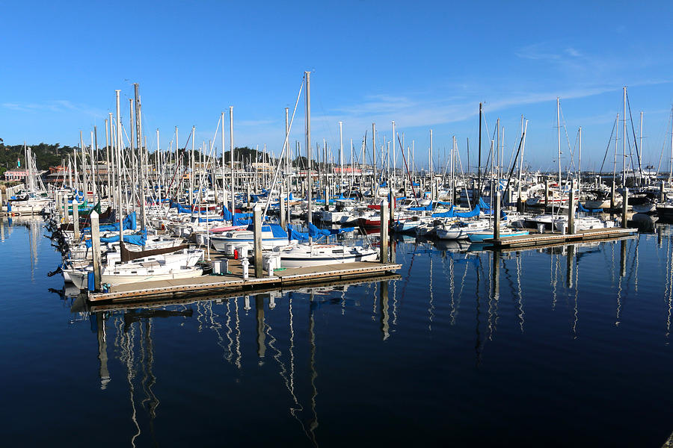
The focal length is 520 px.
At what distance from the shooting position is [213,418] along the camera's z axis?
472 inches

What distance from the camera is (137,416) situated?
12250mm

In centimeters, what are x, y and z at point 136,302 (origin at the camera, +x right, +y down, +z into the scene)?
(-861, 339, 2255)

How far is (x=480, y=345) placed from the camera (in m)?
17.0

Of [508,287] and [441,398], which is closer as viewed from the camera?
[441,398]

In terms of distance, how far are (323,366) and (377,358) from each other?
5.56 ft

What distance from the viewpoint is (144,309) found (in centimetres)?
2180

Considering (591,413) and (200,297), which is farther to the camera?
(200,297)

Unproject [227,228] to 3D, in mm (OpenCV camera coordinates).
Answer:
(-8111, 307, 39062)

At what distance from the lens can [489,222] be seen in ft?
152

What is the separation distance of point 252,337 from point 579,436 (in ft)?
35.0

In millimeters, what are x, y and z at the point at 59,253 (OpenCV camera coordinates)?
(-19844, 2116, 37531)

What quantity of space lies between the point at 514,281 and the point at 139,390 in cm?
2006

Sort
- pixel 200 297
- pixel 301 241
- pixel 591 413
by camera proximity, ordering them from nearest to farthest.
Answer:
pixel 591 413
pixel 200 297
pixel 301 241

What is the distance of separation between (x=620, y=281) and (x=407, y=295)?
1185 cm

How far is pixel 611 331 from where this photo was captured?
18.4 meters

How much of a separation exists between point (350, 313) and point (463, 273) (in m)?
10.9

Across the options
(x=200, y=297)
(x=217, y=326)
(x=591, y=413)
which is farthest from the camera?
(x=200, y=297)

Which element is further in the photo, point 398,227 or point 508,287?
point 398,227

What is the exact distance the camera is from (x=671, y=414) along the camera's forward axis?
12.1 meters

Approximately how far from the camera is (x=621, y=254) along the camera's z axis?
3653cm

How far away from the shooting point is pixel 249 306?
73.0ft

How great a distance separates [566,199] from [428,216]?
33.0 m
